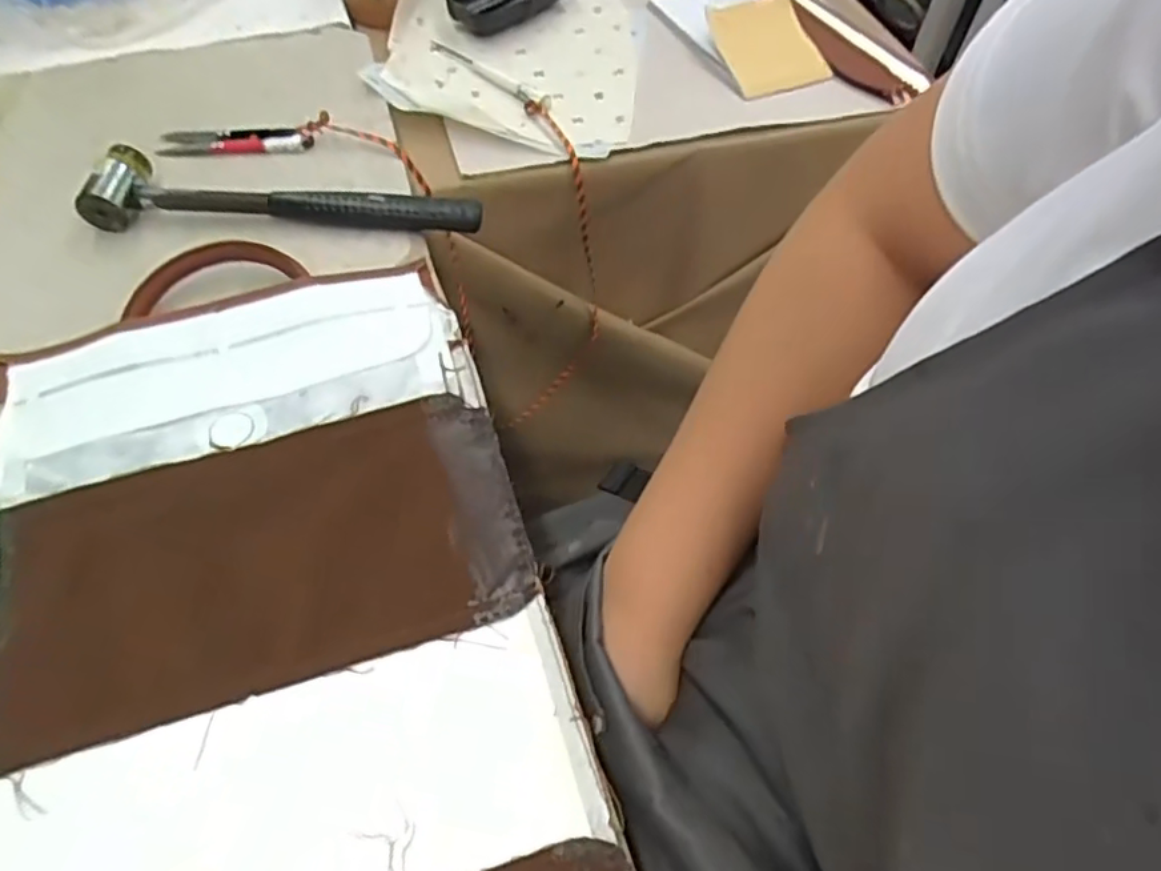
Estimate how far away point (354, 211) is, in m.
0.46
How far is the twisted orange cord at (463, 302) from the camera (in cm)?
63.0
